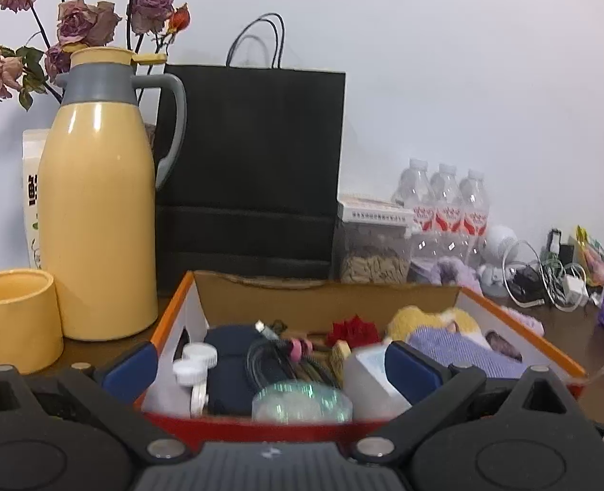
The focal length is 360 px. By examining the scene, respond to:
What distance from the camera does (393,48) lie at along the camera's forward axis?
1.810 feet

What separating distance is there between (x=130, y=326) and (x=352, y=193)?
41.4 cm

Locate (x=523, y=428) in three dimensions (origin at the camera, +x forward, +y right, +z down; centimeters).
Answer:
(5.7, 4.7, 3.7)

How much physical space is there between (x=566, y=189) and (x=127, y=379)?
0.920 m

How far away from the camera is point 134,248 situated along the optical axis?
0.341m

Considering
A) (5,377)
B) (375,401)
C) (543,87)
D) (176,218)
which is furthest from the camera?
(543,87)

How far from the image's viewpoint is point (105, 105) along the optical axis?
0.980 ft

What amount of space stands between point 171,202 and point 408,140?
1.351 feet

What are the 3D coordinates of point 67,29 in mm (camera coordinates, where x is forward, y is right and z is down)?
(288, -262, -254)

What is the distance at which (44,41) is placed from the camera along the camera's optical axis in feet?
1.328

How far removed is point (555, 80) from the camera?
61.1cm

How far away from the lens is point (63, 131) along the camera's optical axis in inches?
11.13

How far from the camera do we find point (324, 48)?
53.6cm

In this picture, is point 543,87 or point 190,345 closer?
point 190,345

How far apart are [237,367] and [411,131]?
50.3 cm

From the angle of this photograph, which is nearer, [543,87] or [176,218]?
[176,218]

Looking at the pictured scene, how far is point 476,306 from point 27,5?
0.712 meters

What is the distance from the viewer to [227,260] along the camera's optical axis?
479 mm

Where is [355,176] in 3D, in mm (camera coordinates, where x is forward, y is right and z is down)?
(597, 92, -117)

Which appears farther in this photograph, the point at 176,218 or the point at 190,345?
the point at 176,218

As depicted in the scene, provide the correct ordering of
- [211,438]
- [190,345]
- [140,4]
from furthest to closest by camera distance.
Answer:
[140,4] > [190,345] > [211,438]

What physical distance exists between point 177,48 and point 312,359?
1.691 feet

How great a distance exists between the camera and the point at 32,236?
36.3 centimetres
